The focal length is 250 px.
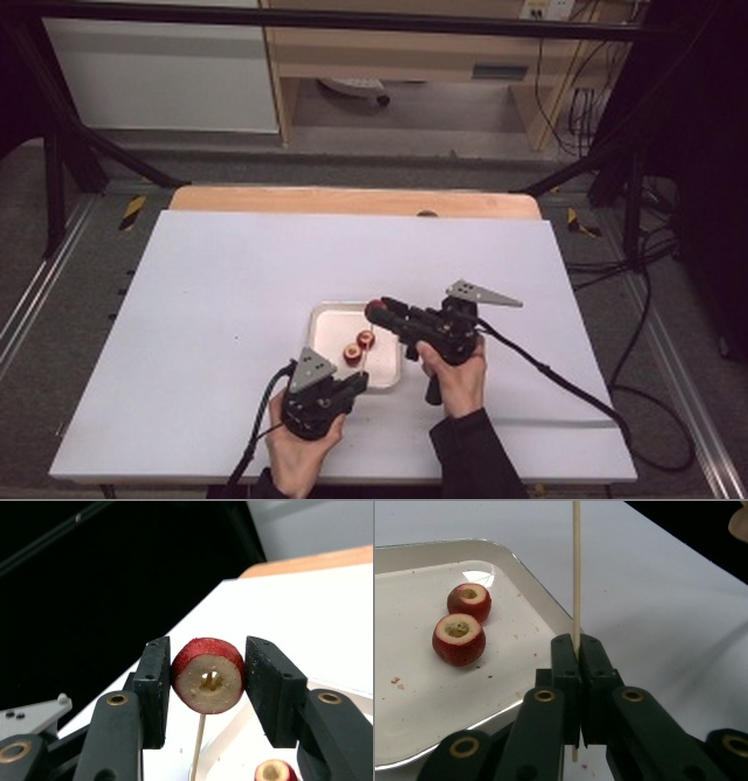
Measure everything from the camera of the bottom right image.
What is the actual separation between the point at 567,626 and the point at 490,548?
103 millimetres

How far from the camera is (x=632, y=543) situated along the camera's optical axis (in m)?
0.357

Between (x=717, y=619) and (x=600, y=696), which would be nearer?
(x=600, y=696)

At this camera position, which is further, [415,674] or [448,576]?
[448,576]

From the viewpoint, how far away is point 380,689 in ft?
0.421

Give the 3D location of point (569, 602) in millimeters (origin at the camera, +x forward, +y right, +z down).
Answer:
(230, 7, -35)

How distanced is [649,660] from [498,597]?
133 mm

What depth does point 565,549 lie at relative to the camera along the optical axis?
290 millimetres

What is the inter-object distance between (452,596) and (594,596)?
134mm

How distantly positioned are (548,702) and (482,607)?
117 millimetres

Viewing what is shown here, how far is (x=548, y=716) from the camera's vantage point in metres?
0.062

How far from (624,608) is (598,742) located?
188mm

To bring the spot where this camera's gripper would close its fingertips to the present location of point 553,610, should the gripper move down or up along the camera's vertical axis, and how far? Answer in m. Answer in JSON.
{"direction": "up", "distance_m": 0.031}

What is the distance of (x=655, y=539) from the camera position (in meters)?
0.391

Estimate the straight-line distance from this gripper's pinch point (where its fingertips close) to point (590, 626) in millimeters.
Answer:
108

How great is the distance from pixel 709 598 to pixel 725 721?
0.574ft

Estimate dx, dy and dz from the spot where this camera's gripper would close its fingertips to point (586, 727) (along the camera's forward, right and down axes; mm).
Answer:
(-35, 4, 20)

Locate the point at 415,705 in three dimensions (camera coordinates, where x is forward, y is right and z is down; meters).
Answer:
(0.129, -0.077, 0.034)

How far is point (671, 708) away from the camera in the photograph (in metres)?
0.186

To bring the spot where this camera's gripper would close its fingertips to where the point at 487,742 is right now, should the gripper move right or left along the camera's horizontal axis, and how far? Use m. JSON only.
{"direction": "left", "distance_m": 0.020}

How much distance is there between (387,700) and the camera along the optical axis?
12.6 centimetres

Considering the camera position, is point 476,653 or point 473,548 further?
point 473,548

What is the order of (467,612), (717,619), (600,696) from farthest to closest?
(717,619)
(467,612)
(600,696)

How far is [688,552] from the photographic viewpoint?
0.401 metres

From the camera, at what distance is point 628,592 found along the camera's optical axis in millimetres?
270

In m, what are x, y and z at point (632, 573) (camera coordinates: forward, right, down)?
(0.299, 0.082, -0.078)

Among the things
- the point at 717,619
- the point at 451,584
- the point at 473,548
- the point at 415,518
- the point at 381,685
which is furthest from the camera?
the point at 717,619
